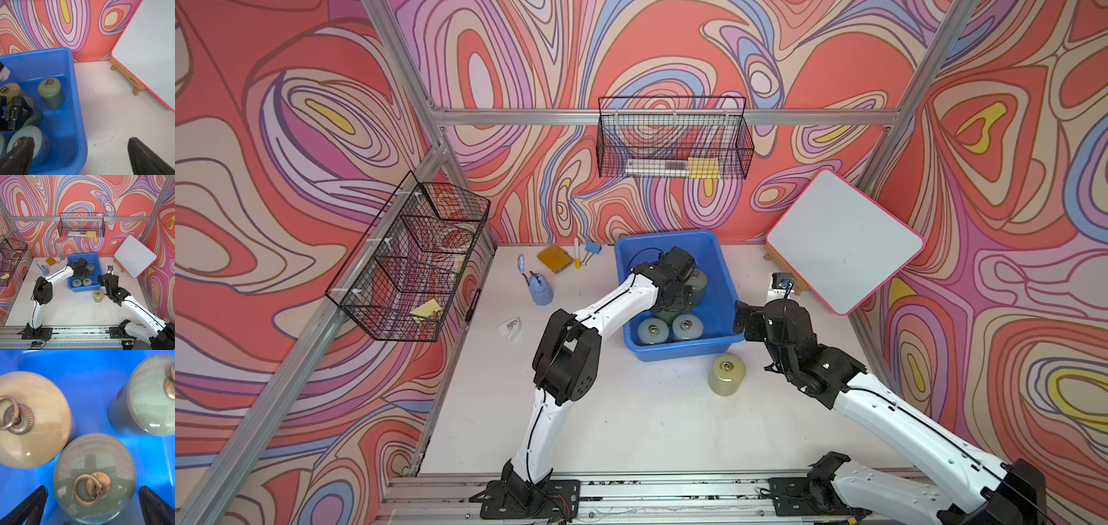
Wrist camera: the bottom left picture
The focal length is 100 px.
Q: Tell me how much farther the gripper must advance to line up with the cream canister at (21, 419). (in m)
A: ~0.010 m.
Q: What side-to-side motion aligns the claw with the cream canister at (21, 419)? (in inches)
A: 2.2 in to the left.
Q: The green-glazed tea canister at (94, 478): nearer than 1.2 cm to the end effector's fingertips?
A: No.
